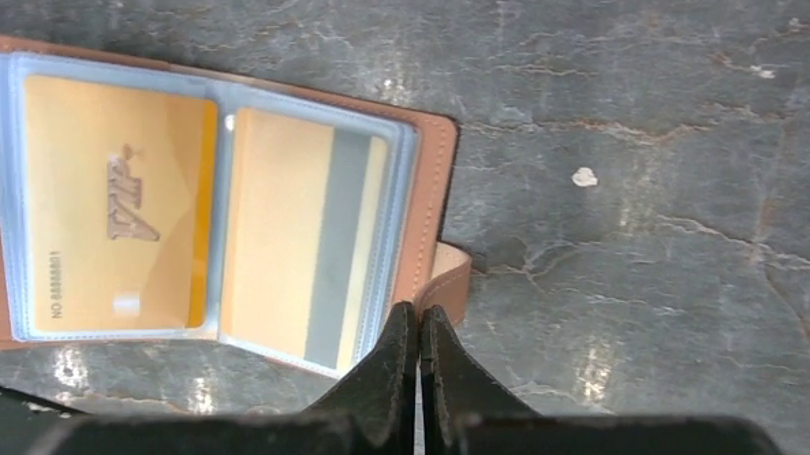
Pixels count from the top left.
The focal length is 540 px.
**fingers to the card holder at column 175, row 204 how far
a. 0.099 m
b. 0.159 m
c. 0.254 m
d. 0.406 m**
a

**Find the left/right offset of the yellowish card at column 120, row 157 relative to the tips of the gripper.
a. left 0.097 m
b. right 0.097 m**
a

